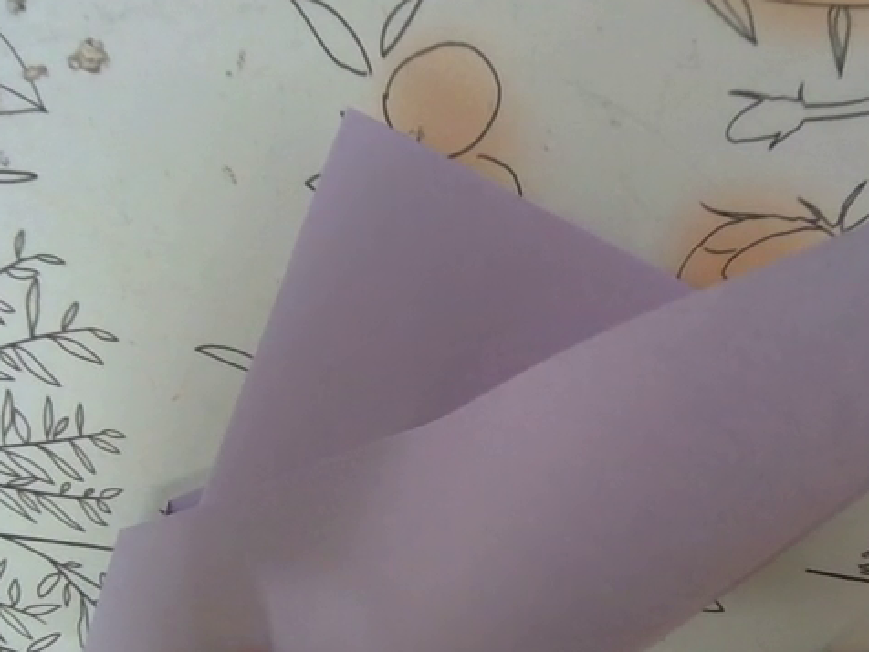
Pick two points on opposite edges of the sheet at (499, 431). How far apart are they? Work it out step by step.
True size ≈ 6.5 cm
Edges: (319, 181), (652, 643)
Size in the image = √((652 − 319)² + (643 − 181)²) = 570 px
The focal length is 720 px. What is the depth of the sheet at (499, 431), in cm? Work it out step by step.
Depth = focal length × true size ÷ size in the image = 720 × 6.5 ÷ 570 = 8.2 cm
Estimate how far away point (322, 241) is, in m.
0.080
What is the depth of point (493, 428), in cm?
8.0
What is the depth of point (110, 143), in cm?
8.0
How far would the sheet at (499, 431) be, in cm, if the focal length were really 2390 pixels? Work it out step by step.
Depth = focal length × true size ÷ size in the image = 2390 × 6.5 ÷ 570 = 27.3 cm
